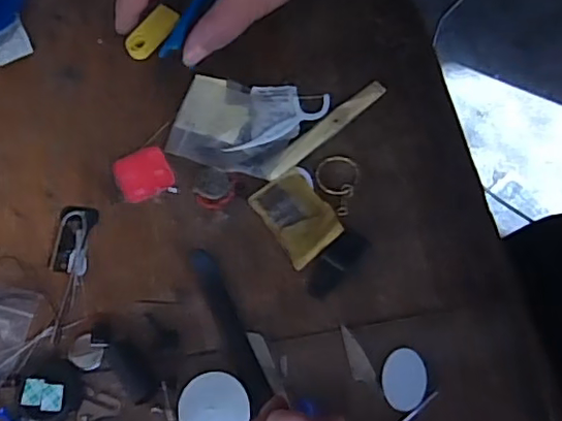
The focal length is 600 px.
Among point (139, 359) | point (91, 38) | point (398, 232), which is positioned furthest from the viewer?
point (91, 38)

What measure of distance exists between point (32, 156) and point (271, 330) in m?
0.182

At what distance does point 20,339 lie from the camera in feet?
1.054

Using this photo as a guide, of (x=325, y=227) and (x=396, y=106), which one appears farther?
(x=396, y=106)

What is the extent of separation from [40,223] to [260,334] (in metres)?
0.144

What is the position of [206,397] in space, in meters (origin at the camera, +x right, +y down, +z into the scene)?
(-0.038, 0.095, 0.305)

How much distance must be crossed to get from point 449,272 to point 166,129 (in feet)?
0.615

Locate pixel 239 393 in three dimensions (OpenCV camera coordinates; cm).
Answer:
(-2.1, 9.2, 30.4)

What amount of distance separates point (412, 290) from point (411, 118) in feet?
0.348

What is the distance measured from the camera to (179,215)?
0.352m

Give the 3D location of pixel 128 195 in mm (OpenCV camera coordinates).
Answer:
(-90, -9, 355)

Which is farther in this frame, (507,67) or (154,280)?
(507,67)

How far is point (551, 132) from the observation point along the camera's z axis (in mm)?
1188

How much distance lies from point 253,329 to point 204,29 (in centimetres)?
17.0

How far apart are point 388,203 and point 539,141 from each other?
0.953 m

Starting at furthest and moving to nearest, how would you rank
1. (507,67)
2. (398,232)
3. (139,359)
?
1. (507,67)
2. (398,232)
3. (139,359)

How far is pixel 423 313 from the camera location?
32.2cm

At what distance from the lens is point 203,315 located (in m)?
0.330

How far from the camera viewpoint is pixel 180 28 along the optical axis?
39.1 centimetres

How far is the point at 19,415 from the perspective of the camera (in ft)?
0.984

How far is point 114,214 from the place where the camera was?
1.156 ft

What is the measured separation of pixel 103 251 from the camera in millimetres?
346
